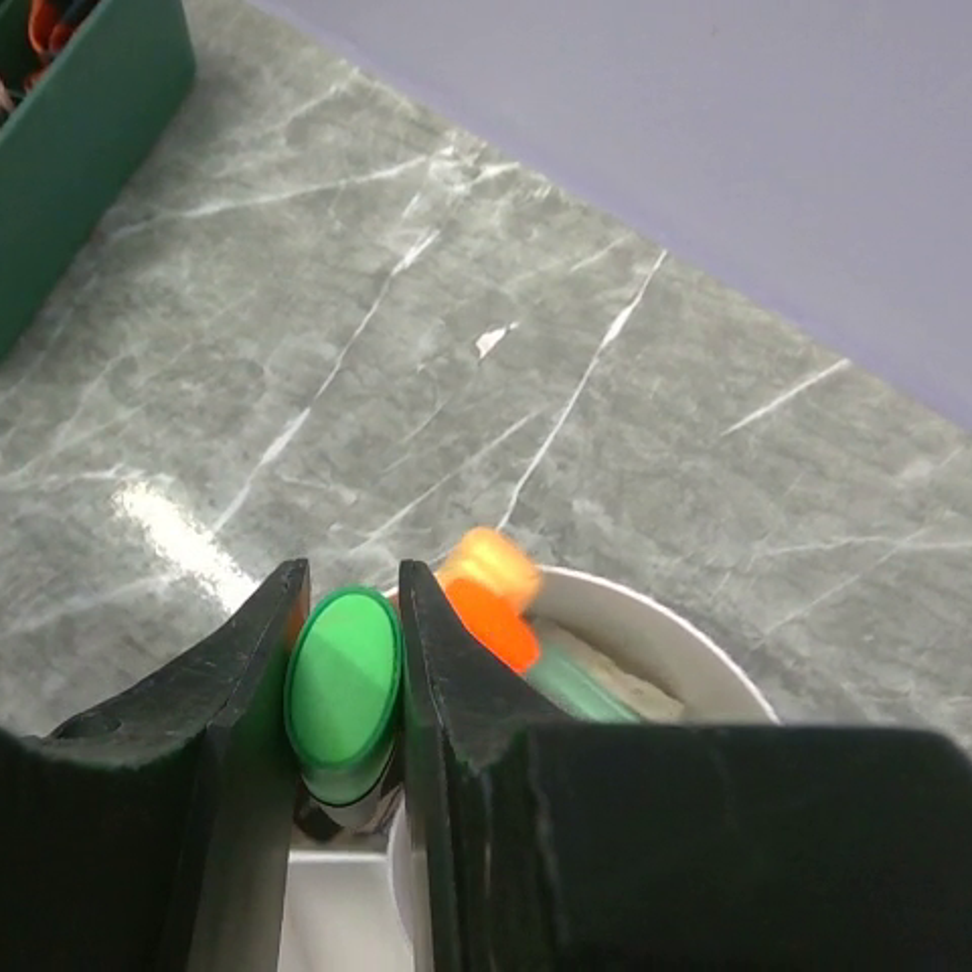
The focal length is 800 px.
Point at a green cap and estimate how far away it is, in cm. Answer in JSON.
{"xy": [361, 669], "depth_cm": 9.3}
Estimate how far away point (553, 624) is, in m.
0.253
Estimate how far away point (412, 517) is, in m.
0.329
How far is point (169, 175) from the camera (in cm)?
40.7
